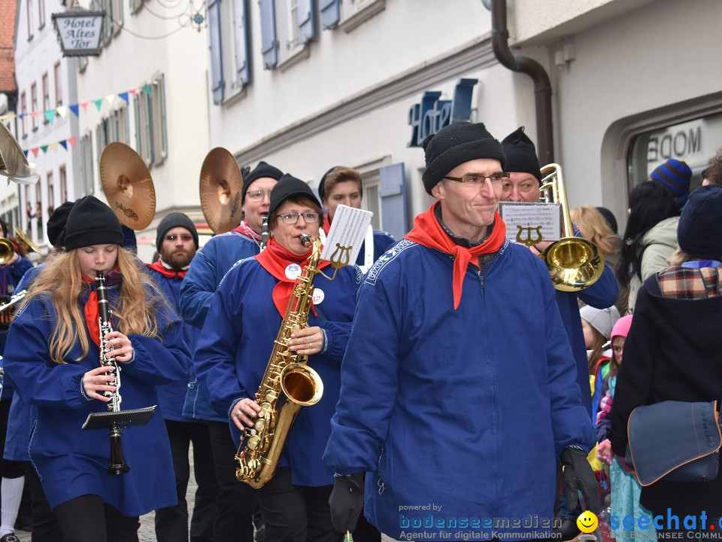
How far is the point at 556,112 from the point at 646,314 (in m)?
6.33

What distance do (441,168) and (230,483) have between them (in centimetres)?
272

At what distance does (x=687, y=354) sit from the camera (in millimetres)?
4360

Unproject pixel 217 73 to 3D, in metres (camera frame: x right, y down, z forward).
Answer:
(-2.43, -3.35, 20.03)

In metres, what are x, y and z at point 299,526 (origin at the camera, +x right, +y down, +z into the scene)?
(-0.27, 1.13, 5.23)

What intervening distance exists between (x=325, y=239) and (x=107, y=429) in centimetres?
134

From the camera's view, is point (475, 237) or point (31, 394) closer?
point (475, 237)

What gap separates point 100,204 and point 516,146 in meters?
1.98

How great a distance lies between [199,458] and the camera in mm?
7085

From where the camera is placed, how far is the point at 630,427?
4.48 m

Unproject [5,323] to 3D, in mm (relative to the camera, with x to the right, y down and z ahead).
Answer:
(-2261, 333, 7494)

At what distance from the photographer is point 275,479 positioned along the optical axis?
5308mm

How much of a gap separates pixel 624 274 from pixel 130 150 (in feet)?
14.0

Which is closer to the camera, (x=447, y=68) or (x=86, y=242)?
(x=86, y=242)

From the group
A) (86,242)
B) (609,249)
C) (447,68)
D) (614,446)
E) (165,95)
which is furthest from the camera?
(165,95)

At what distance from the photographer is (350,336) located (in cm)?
400

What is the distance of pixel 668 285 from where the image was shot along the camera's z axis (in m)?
4.42

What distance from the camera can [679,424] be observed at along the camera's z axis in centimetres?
433

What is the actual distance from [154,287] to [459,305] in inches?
88.3

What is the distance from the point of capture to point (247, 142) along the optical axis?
18759 millimetres

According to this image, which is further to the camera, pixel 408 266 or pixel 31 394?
pixel 31 394

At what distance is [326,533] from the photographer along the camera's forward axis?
208 inches

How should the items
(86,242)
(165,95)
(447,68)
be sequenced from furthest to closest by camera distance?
(165,95), (447,68), (86,242)
